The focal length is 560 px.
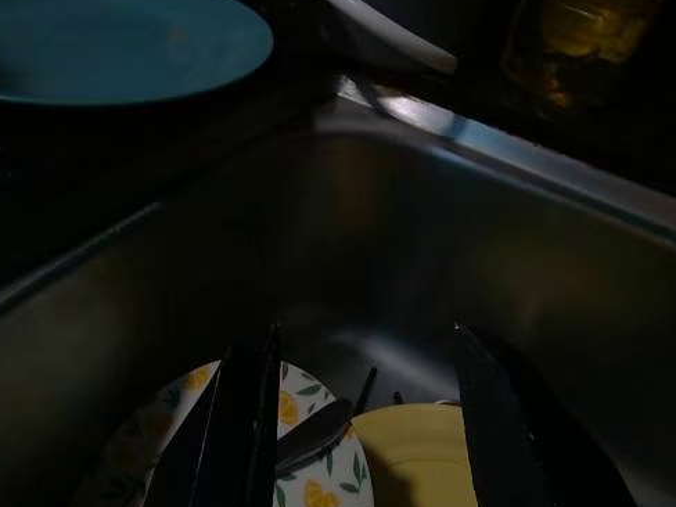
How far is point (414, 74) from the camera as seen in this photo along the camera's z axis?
384 mm

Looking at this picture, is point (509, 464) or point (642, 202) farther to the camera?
point (642, 202)

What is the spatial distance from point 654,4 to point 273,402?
37.4 centimetres

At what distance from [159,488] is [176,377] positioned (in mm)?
288

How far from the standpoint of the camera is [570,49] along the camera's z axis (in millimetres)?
379

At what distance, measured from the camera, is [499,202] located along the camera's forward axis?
370 mm

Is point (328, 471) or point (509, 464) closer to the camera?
point (509, 464)

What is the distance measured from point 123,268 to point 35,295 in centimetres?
4.8

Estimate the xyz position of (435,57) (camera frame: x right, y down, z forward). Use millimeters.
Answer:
(59, -119, 341)

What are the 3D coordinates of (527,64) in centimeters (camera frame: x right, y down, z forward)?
(13.2, -13.3, 39.8)

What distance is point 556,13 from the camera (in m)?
0.38

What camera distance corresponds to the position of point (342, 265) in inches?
16.59

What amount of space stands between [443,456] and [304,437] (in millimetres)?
126

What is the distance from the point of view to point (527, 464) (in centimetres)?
7.5

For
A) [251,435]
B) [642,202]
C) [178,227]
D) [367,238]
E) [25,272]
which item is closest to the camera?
[251,435]

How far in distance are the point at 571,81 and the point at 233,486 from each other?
0.39 meters

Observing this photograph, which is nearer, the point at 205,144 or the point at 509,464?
the point at 509,464

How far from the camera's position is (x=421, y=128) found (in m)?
0.39

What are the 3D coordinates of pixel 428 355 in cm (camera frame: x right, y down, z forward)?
(7.1, 8.0, 44.5)

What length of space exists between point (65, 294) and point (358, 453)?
0.477 feet

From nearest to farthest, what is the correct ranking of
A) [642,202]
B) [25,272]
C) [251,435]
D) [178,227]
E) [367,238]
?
[251,435]
[25,272]
[178,227]
[642,202]
[367,238]

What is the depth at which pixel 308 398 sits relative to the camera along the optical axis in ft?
0.90

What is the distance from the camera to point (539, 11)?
383 mm
